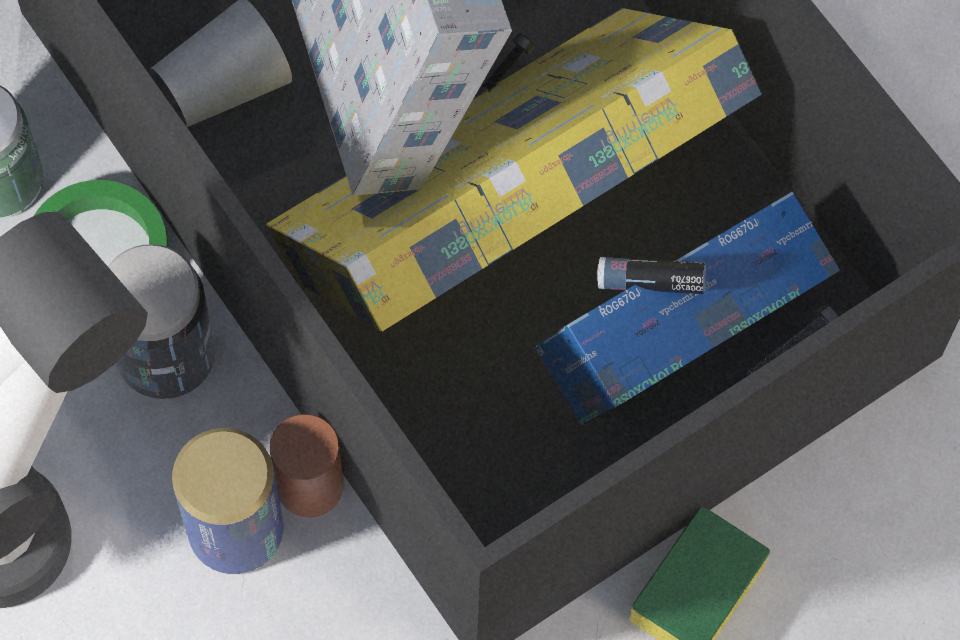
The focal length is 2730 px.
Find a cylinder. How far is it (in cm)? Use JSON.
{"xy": [307, 465], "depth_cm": 181.3}
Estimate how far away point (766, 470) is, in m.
1.897
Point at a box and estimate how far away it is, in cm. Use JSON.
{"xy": [687, 322], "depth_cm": 181.2}
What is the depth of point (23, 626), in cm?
185.5
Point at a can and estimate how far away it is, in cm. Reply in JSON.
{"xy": [228, 500], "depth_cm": 176.2}
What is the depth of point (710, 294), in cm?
182.1
